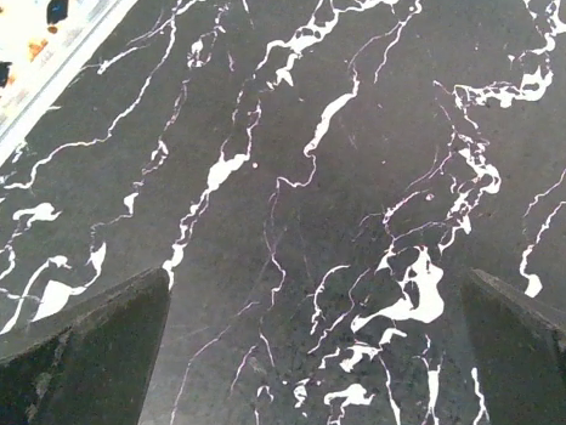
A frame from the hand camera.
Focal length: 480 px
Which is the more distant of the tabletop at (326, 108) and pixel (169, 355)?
the tabletop at (326, 108)
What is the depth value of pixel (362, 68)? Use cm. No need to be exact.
29 cm
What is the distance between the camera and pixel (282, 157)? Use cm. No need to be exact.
27 cm
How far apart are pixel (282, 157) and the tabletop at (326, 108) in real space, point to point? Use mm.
40 mm
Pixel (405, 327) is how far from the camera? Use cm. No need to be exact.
24 cm
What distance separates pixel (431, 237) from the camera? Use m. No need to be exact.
0.25 m
